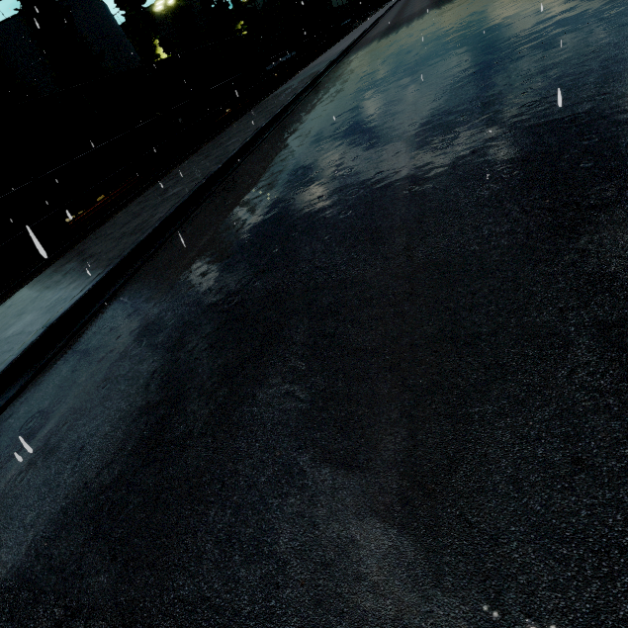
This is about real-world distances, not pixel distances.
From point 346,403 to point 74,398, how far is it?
3.49 metres

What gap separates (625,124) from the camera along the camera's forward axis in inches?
118

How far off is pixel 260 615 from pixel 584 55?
730 centimetres

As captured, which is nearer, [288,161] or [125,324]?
[125,324]

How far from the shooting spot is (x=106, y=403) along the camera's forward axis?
11.0ft

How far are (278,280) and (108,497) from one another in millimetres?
2481

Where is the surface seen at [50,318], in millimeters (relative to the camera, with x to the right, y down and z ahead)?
(-4602, 84, 5534)

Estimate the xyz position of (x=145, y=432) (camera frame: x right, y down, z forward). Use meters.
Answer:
(-1.46, 1.03, 2.75)

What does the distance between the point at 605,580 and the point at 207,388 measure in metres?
2.64

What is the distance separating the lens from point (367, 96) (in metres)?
9.28

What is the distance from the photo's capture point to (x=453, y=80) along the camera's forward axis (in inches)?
259

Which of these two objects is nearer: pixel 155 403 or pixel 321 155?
pixel 155 403

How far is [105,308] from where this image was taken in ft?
18.5

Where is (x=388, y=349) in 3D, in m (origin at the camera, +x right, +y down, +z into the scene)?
(0.53, 0.26, 2.28)

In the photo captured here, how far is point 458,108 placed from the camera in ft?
17.2

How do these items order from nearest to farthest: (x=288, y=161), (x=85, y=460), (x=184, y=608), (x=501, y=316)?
(x=184, y=608)
(x=501, y=316)
(x=85, y=460)
(x=288, y=161)

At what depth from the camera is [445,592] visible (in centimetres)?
128

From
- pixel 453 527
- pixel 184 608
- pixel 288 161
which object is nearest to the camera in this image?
pixel 453 527

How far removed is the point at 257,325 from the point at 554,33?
26.1 feet

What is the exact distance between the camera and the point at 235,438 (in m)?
2.29

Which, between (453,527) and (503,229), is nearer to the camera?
(453,527)

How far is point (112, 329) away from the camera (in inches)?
188

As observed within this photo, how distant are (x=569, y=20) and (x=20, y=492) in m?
11.1
